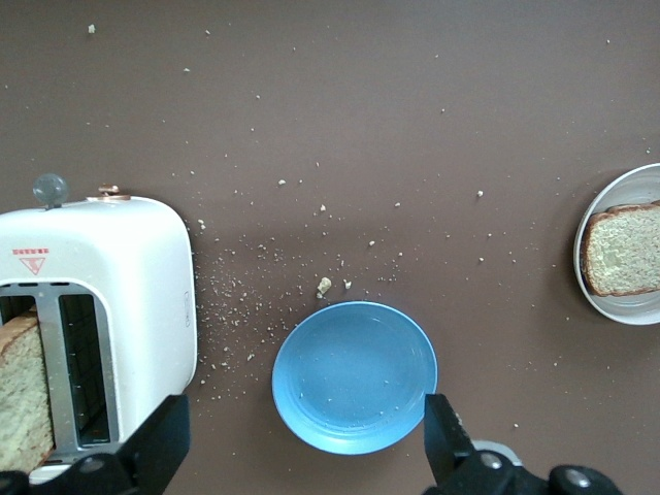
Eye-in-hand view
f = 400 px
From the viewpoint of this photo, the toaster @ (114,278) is 29.2 cm away.
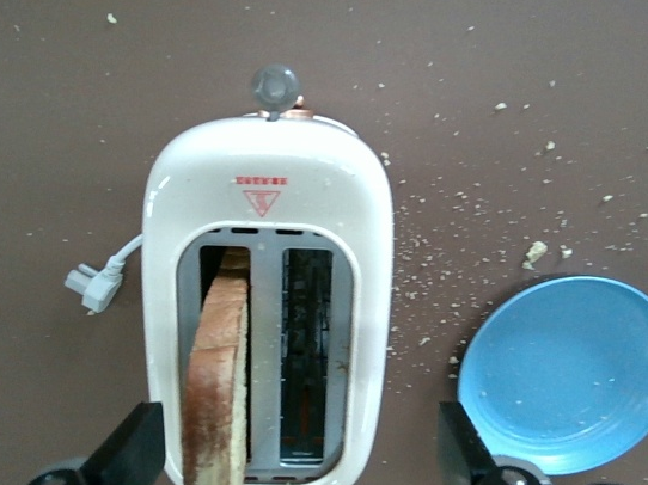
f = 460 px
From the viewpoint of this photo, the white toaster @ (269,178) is 21.6 cm away.
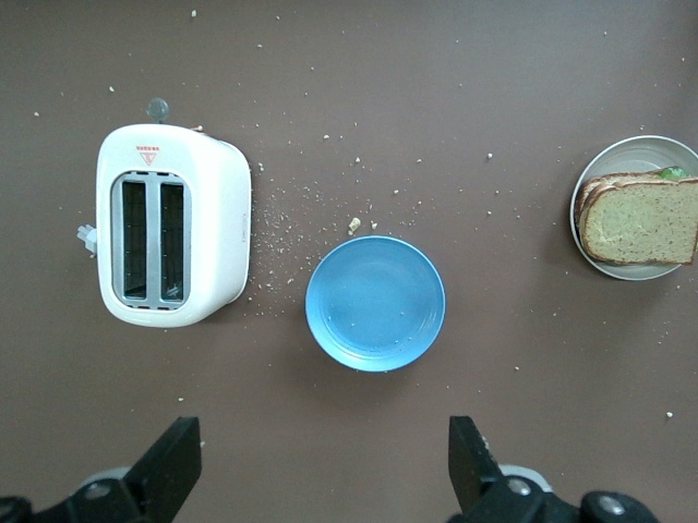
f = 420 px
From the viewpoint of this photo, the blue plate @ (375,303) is 61.9 cm away.
